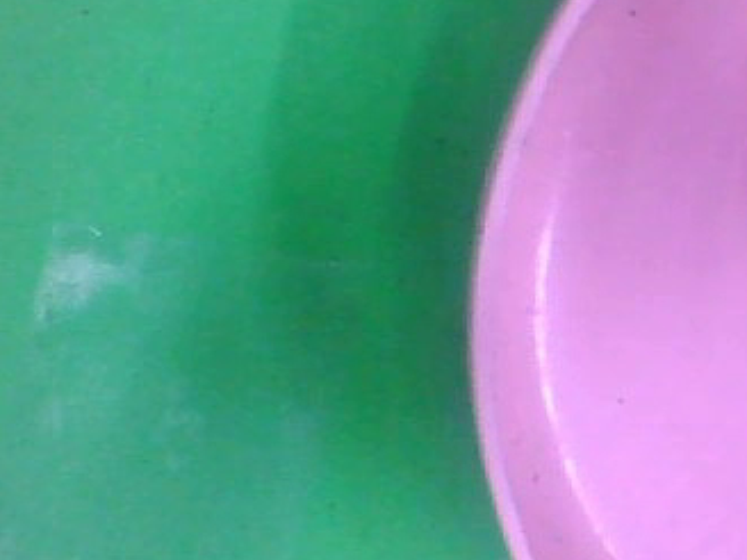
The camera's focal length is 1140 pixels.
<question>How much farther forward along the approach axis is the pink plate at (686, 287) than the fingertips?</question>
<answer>9.4 cm</answer>
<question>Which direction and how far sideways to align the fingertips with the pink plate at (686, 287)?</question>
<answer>6.6 cm right</answer>
